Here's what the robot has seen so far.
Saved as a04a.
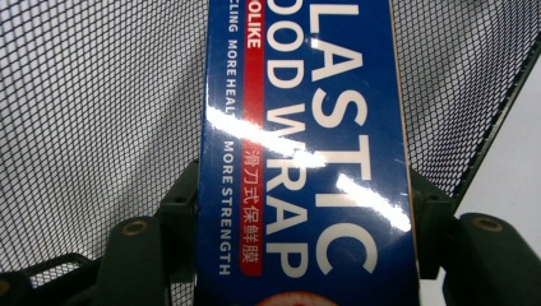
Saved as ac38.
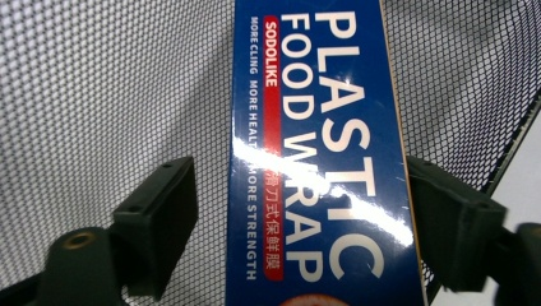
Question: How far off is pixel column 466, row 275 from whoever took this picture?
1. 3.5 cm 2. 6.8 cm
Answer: 2

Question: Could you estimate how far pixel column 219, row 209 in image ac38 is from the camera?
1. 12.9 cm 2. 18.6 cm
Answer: 2

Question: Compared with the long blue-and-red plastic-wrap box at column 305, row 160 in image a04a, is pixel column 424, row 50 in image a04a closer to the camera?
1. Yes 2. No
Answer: 2

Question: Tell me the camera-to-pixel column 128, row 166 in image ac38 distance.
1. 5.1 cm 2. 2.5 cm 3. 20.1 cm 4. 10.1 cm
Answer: 3

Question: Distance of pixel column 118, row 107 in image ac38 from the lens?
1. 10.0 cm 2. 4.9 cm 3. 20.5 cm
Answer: 3

